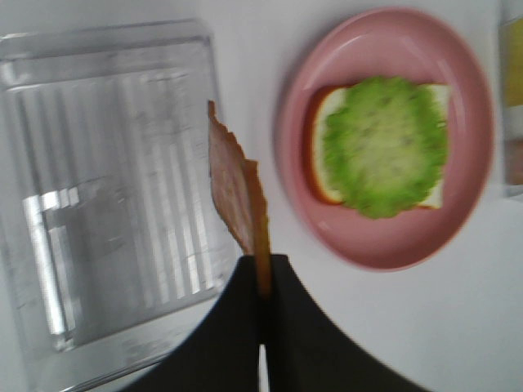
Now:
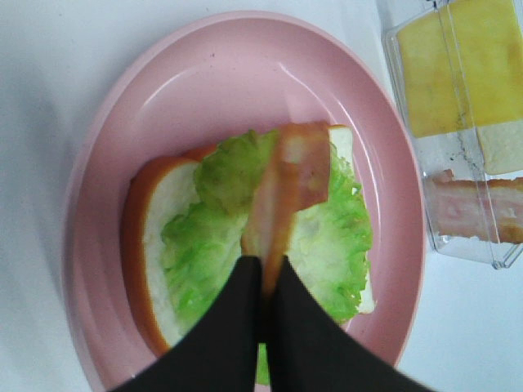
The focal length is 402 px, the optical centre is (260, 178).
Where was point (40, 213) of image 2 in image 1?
[270, 101]
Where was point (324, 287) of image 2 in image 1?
[407, 178]
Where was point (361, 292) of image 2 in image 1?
[430, 190]
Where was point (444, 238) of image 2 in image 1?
[517, 188]
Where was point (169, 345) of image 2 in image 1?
[318, 176]
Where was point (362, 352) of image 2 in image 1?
on the gripper
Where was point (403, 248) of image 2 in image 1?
[473, 177]
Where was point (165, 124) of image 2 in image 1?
[334, 67]
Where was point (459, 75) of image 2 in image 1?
out of view
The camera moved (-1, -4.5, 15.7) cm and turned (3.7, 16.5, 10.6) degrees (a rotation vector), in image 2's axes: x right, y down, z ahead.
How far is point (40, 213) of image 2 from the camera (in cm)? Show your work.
In image 1: (270, 101)
Lens distortion: small
Corrected for the turn = (270, 101) rotated by (-3.7, -16.5, -10.6) degrees = (140, 136)
Shift in x = 140 - 40 = 100 px
Pixels from centre = 140 - 260 = -120 px
Depth = (focal length * move right - pixels from centre * move ahead) / shift = (402 * (-1) - (-120) * 15.7) / 100 = (-402 - (-1884)) / 100 = 1482 / 100 = 14.8 cm
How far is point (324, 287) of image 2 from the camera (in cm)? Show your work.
In image 1: (407, 178)
Lens distortion: small
Corrected for the turn = (407, 178) rotated by (-3.7, -16.5, -10.6) degrees = (286, 188)
Shift in y = 188 - 287 = -99 px
Pixels from centre = 188 - 178 = 10 px
Depth = (focal length * move down - pixels from centre * move ahead) / shift = (402 * (-4.5) - 10 * 15.7) / (-99) = (-1809 - 157) / (-99) = -1966 / (-99) = 19.9 cm
